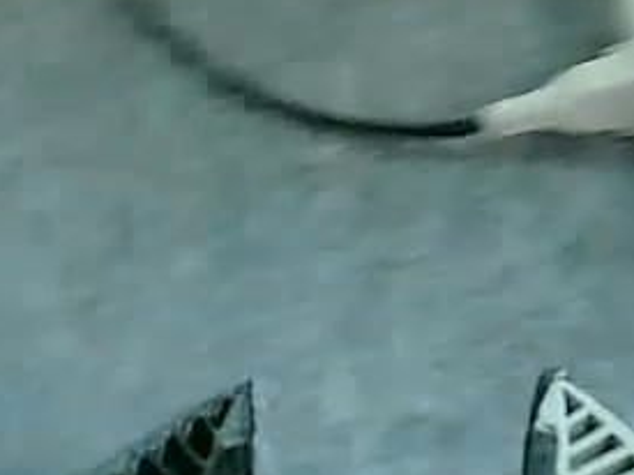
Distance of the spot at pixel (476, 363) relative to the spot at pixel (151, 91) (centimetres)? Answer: 11.6 cm
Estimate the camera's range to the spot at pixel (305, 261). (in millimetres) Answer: 240 mm
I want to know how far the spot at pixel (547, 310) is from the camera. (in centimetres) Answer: 23.2 cm
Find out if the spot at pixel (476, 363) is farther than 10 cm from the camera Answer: yes
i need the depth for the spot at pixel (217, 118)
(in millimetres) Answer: 271 mm
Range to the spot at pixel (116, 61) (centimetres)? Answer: 28.5 cm
